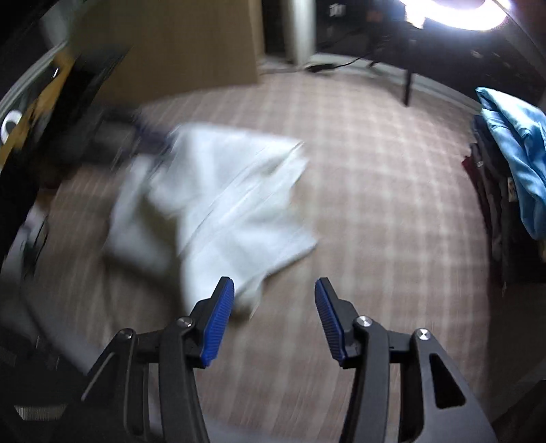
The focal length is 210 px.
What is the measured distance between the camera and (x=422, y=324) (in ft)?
0.692

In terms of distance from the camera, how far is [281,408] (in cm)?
18.6
